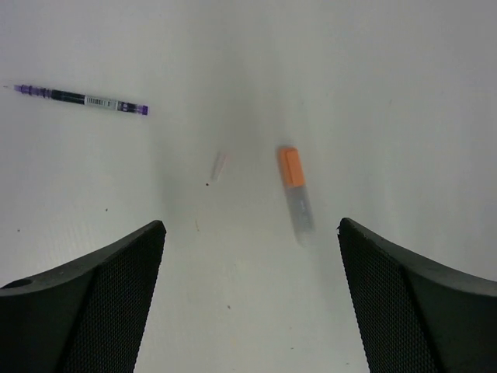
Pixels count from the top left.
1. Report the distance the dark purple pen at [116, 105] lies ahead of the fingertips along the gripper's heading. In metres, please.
0.173 metres
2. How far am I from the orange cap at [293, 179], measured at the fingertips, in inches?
8.3 inches
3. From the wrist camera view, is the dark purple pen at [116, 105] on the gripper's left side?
yes
